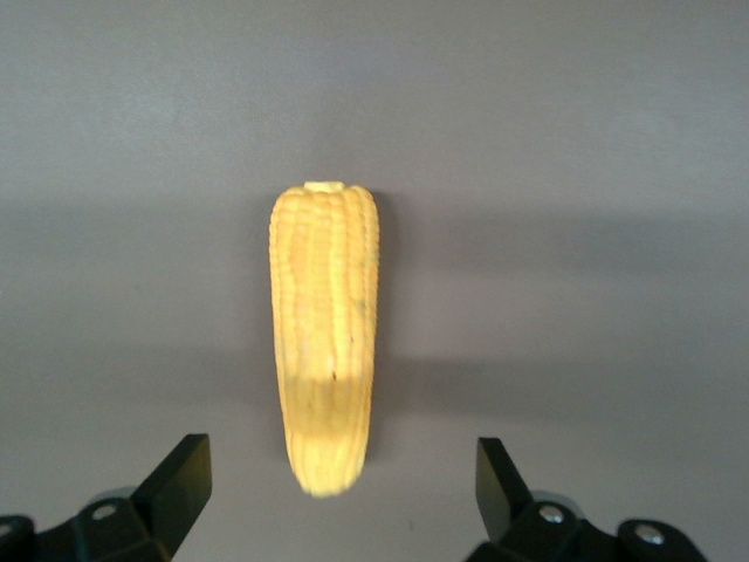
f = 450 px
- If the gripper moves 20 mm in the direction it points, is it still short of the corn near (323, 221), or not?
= yes
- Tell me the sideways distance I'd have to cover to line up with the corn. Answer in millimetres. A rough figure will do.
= left: 12
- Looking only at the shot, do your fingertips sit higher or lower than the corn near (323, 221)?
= lower
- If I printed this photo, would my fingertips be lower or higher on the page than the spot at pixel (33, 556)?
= higher
